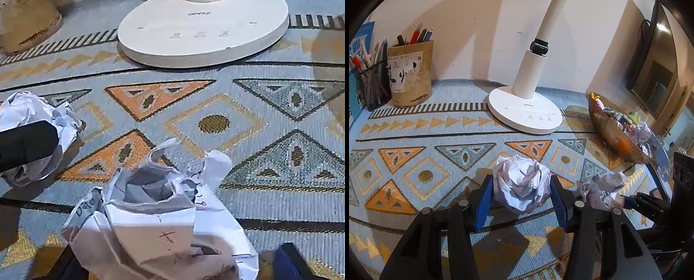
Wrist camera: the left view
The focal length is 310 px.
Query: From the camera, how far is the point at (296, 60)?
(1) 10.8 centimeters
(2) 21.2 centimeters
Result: 2
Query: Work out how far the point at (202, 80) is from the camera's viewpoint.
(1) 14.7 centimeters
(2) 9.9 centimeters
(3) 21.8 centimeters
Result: 3
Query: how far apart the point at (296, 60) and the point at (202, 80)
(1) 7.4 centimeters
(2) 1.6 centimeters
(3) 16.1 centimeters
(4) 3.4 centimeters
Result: 1
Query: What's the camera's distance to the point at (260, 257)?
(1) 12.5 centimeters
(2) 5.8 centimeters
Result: 1
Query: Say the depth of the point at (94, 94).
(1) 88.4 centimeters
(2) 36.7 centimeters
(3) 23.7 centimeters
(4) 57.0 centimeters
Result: 3
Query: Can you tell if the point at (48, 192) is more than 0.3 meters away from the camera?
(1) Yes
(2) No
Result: 2
